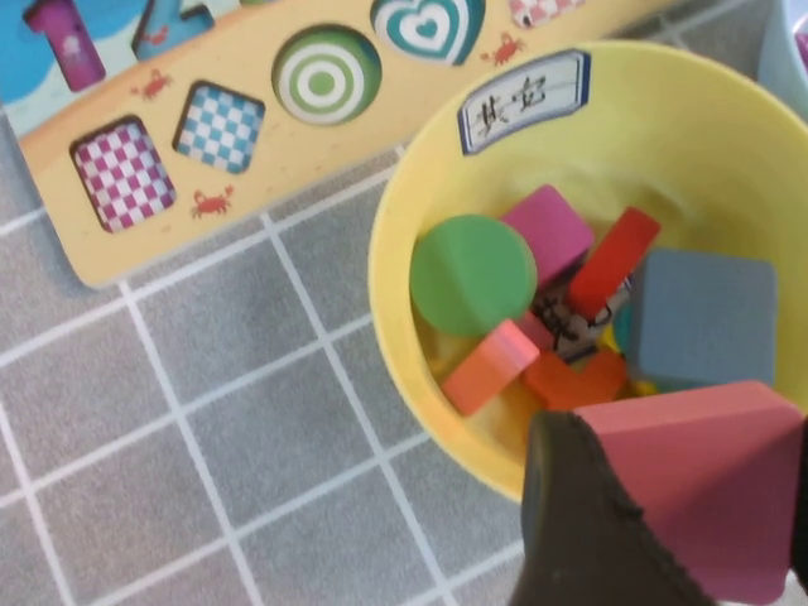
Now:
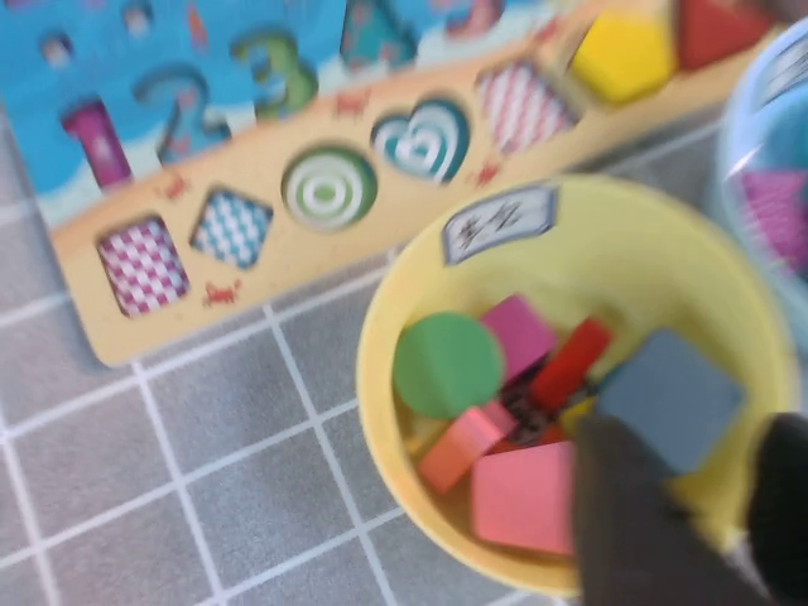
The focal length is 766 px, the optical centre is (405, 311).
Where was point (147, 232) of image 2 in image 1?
[125, 137]
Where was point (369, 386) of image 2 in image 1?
[381, 296]
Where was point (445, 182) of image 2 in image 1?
[458, 62]
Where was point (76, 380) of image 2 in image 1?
[58, 305]
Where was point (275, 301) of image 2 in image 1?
[273, 208]
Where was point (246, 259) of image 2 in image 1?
[238, 162]
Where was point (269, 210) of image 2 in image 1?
[260, 105]
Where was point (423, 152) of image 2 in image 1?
[431, 29]
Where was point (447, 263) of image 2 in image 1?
[465, 153]
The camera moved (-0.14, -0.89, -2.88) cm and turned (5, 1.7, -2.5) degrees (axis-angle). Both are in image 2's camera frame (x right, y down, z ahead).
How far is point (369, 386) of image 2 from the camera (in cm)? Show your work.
Match in image 1: (381, 296)
Lens distortion: small
With the camera's turn undone = (381, 296) rotated by (-5, -1.7, 2.5) degrees = (357, 361)
Shift in y = 361 - 386 = -25 px
Pixels from centre = 361 - 311 = 50 px
Depth = (focal length * move down - pixels from centre * move ahead) / shift = (766 * (-0.89) - 50 * (-2.88)) / (-25) = (-681.74 - (-144)) / (-25) = -537.74 / (-25) = 21.5 cm
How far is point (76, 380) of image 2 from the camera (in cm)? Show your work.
Match in image 1: (58, 305)
Lens distortion: small
With the camera's turn undone = (58, 305) rotated by (-5, -1.7, 2.5) degrees = (29, 356)
Shift in x = 29 - 76 = -47 px
Pixels from centre = 29 - 405 = -376 px
Depth = (focal length * move right - pixels from centre * move ahead) / shift = (766 * (-0.14) - (-376) * (-2.88)) / (-47) = (-107.24 - 1082.88) / (-47) = -1190.12 / (-47) = 25.3 cm
